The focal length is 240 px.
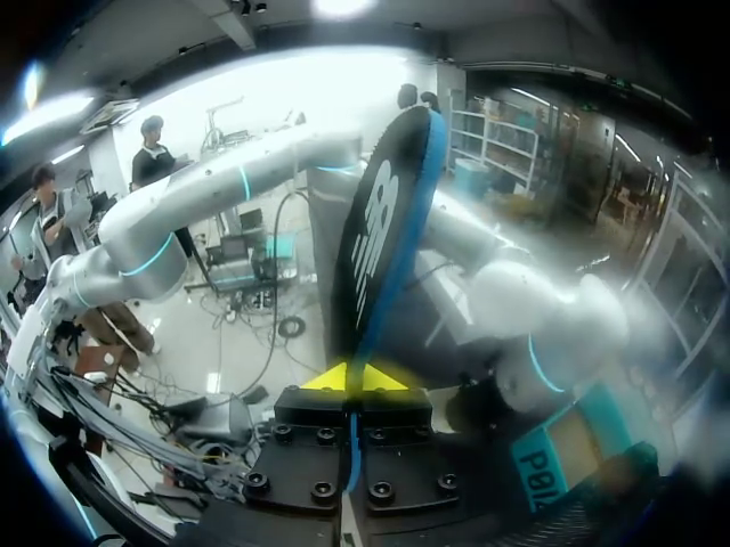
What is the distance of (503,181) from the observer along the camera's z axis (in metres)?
3.134

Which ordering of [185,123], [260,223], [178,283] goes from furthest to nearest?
[185,123], [260,223], [178,283]

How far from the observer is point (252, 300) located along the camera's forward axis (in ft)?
6.183

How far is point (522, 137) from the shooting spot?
238.5 centimetres

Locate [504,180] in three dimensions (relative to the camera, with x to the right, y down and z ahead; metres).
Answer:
(2.352, -1.530, 3.105)

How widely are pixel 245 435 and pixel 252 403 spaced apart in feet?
0.916

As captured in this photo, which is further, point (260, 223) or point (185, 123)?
point (185, 123)

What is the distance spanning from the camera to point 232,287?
193.4 centimetres

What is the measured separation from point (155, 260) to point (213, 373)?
1480mm

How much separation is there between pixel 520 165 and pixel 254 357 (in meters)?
3.987

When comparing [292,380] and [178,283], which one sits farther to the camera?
[292,380]

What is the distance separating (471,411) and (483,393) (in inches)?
1.56

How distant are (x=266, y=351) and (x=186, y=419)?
785 millimetres

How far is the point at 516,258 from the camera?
0.245 metres

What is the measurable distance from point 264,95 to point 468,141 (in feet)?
12.872

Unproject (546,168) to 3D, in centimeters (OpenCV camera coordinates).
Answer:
(263.8, -150.8, 231.9)

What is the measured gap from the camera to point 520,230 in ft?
9.102

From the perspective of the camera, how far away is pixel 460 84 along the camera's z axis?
3.512 metres

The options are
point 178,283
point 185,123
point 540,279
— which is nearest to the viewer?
point 540,279

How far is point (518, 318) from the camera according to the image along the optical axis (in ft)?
0.753

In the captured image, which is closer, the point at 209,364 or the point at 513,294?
the point at 513,294

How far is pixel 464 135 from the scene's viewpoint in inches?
156.00

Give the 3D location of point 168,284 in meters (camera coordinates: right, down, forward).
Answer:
(-0.304, 0.013, 0.299)
